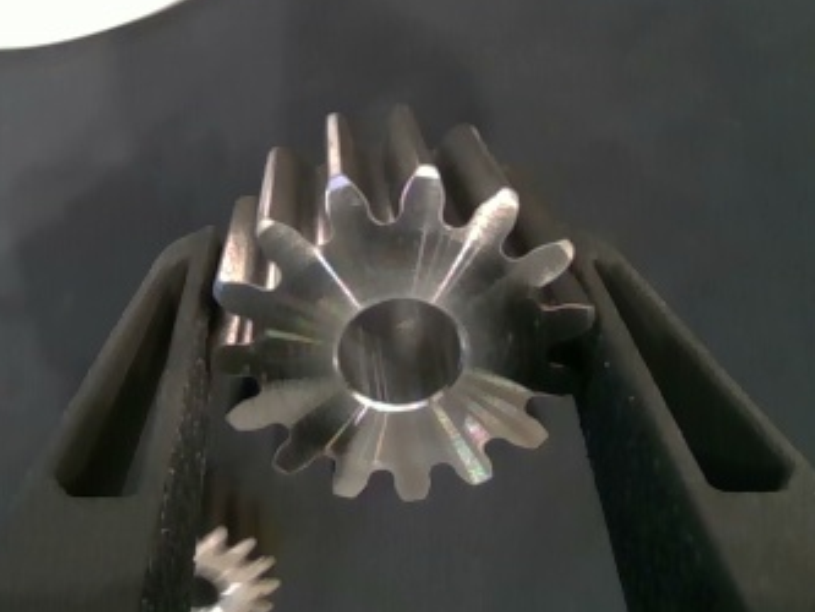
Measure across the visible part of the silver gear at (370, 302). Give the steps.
Actual size: about 4.1 cm
Edge pixels: (216, 281), (536, 326)
Apparent size = sqrt((536 - 216)^2 + (326 - 281)^2) = 323 px
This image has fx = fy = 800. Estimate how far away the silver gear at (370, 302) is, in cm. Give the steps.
Depth = focal length * actual size / apparent size = 800 * 4.1 / 323 = 10.2 cm
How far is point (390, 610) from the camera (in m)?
0.25
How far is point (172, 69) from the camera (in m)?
0.17
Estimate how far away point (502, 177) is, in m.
0.10
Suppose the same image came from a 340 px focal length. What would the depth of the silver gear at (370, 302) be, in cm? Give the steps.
Depth = focal length * actual size / apparent size = 340 * 4.1 / 323 = 4.3 cm
